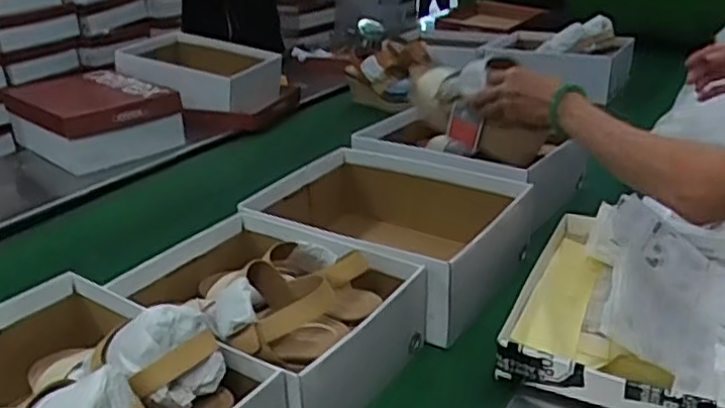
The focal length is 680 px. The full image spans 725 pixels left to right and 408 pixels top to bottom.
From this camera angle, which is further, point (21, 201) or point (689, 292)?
point (21, 201)

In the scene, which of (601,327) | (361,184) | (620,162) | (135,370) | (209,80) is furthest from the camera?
(209,80)

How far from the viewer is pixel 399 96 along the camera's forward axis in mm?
1624

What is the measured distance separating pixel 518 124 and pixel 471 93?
8.7 cm

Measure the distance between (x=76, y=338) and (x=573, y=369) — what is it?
500 mm

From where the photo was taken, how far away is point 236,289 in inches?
25.53

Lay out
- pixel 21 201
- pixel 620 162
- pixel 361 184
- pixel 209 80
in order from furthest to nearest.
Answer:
pixel 21 201 → pixel 209 80 → pixel 361 184 → pixel 620 162

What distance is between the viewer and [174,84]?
1.597m

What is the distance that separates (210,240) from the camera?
852 millimetres

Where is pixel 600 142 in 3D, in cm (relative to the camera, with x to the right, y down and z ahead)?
(26.2, -6.7, 76.6)

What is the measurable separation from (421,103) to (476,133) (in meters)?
0.110

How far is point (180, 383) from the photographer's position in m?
0.538

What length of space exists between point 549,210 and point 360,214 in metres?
0.313

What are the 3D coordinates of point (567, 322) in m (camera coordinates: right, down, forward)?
(0.219, 0.127, 0.735)

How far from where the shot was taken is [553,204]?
110.6 cm

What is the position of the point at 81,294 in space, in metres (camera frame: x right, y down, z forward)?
(-0.300, 0.096, 0.717)

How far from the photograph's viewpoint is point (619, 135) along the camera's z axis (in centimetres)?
75.0

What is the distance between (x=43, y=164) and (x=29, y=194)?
75.3 cm

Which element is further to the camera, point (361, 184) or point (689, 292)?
point (361, 184)

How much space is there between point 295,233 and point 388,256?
0.448 feet

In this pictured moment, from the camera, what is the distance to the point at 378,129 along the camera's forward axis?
3.765ft

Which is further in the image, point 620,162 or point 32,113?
point 32,113

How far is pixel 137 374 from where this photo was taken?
0.526 m
